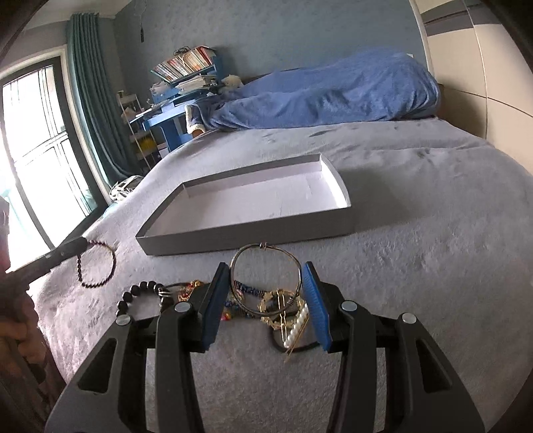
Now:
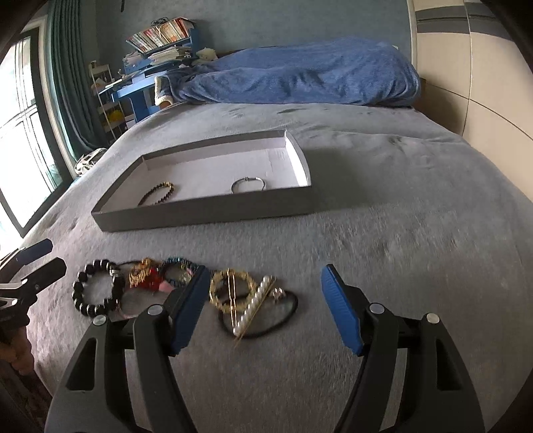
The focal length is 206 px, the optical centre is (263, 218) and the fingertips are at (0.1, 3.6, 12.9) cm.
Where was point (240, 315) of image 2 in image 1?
[290, 330]
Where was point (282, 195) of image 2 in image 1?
[323, 216]
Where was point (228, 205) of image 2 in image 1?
[271, 228]
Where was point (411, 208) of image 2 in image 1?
[444, 219]
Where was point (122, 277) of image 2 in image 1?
[170, 298]
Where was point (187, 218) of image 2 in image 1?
[232, 242]
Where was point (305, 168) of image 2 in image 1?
[343, 189]
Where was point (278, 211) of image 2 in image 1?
[321, 233]
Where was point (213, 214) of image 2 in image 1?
[258, 237]
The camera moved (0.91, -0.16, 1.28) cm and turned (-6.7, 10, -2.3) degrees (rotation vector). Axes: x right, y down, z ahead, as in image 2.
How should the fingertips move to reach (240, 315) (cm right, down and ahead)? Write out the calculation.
Same point in image 1: (290, 330)
Lens distortion: too large to triangulate
Estimated depth: about 14.3 cm
Right of the camera: about -1.8 cm
Down from the camera: about 7.3 cm
From the fingertips = (right, down, depth) - fingertips = (-1.8, 7.3, 14.3) - (0.1, 3.6, 12.9) = (-1.9, 3.7, 1.4) cm
Would closing now pinch that exact spot? no
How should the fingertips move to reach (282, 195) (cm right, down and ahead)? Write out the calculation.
Same point in image 1: (323, 216)
Lens distortion: small
Without the rotation = (323, 216) rotated by (6.7, -10, 2.3) degrees = (286, 194)
Parallax in x = 286 - 282 = 4 px, too small to triangulate
Estimated depth: about 20.4 cm
Right of the camera = (x - centre x) * depth / focal length = (282 - 263) * 20.4 / 206 = 1.9 cm
Down from the camera = (y - centre y) * depth / focal length = (195 - 218) * 20.4 / 206 = -2.3 cm
From the fingertips = (right, down, depth) - fingertips = (1.9, -2.3, 20.4) - (0.1, 3.6, 12.9) = (1.8, -5.9, 7.5) cm
Would closing now pinch that exact spot? no
